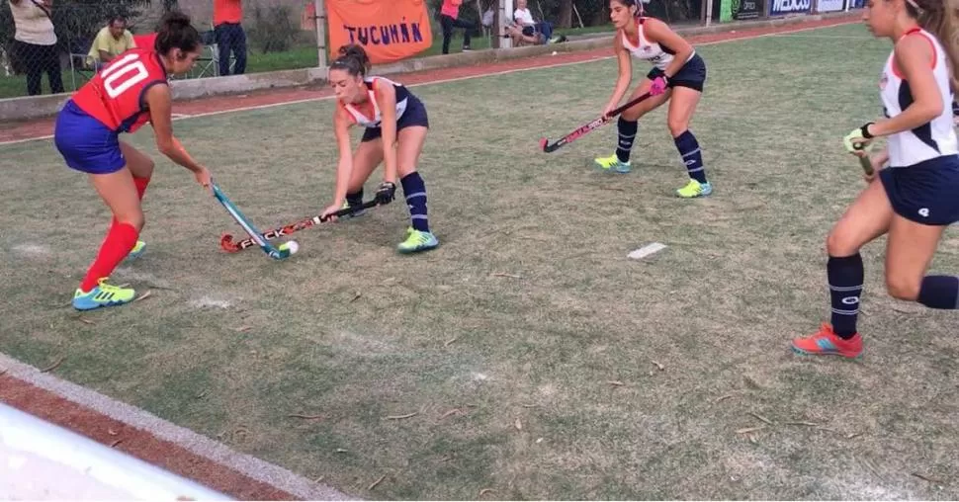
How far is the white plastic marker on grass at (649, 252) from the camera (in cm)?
519.7
